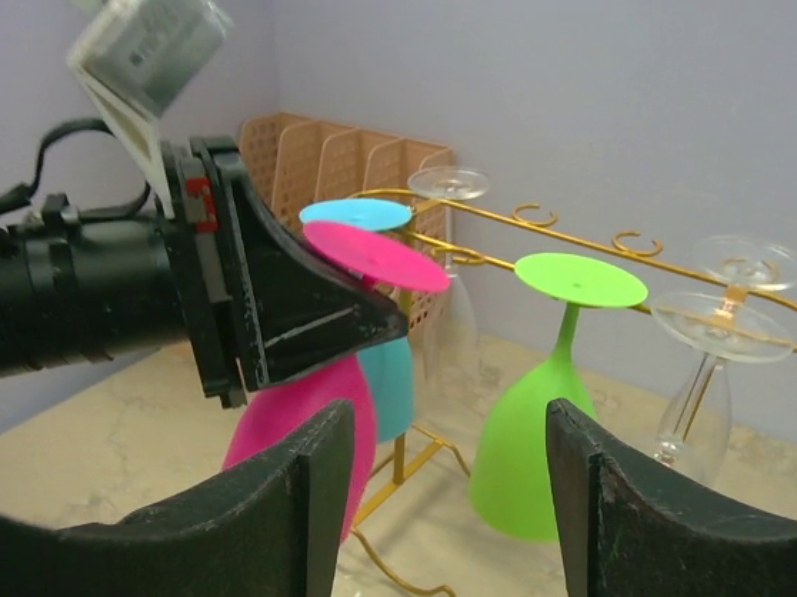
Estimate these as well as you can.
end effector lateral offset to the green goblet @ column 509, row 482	right 36 mm
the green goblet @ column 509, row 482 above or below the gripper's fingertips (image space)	below
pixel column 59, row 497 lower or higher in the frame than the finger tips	lower
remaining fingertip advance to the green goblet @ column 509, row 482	74 mm
